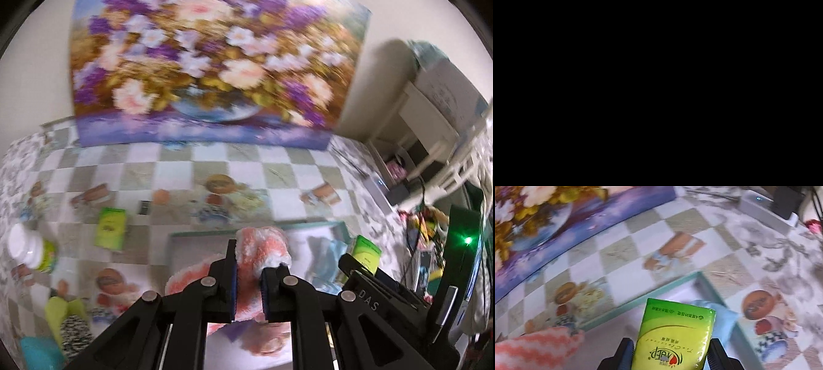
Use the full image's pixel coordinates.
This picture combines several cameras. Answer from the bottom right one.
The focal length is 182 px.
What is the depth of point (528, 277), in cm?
33.0
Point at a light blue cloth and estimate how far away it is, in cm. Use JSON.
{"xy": [721, 322], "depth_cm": 18.9}
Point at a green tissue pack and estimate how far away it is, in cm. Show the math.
Pixel: (672, 351)
Endpoints: (636, 342), (706, 358)
Size in the image = √((706 − 636)² + (358 − 342)²) = 72 px
True size ≈ 4.5 cm
Depth = focal length × true size / size in the image = 182 × 4.5 / 72 = 11.4 cm
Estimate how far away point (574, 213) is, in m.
0.29
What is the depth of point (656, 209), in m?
0.35
